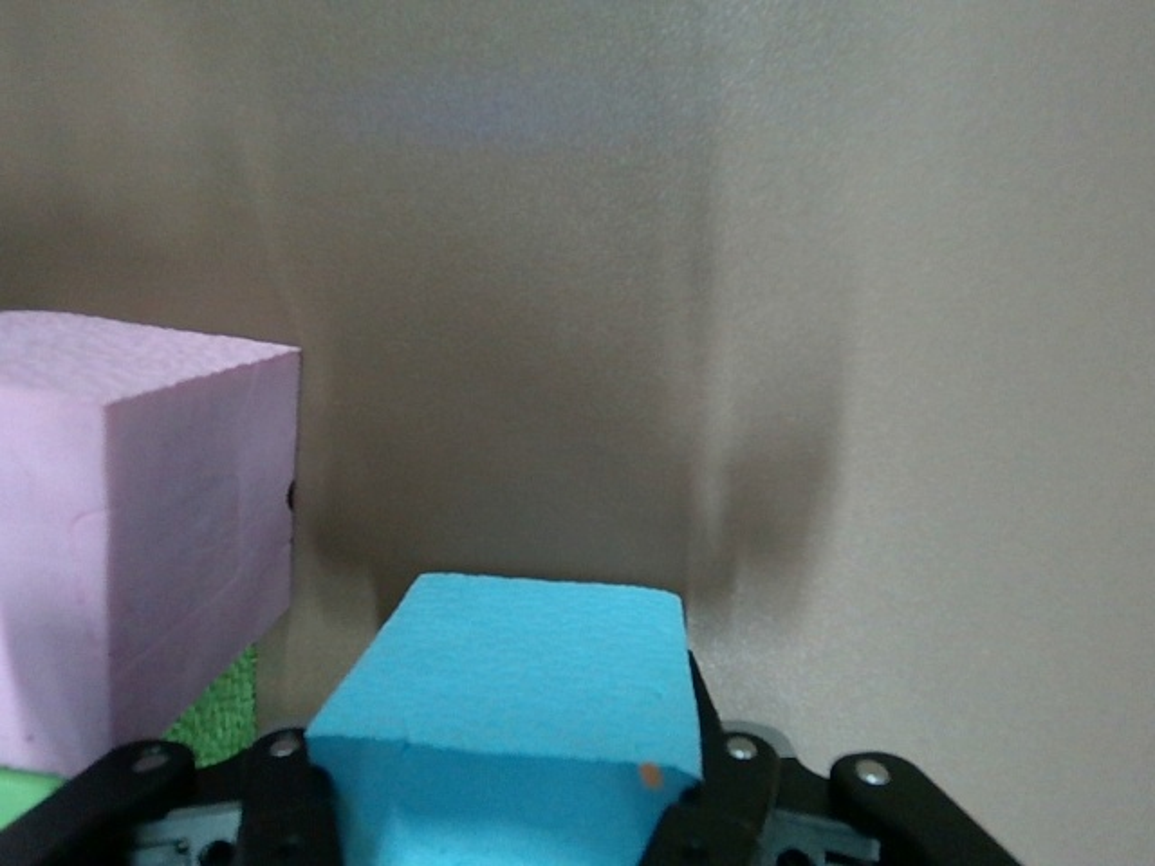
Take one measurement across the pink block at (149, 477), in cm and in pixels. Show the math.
Physical span ≈ 7.8 cm
Edge pixels: (149, 327), (149, 737)
Apparent span = 737 - 327 = 410 px
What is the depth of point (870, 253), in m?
0.136
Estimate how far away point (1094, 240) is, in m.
0.133
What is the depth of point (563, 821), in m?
0.097
